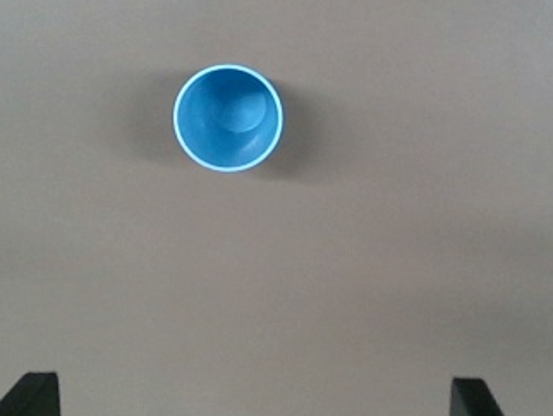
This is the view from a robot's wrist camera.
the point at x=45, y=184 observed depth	60 cm
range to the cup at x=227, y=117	58 cm
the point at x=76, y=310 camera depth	63 cm
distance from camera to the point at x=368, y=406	65 cm
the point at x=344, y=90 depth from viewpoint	57 cm
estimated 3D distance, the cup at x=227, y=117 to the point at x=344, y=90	10 cm
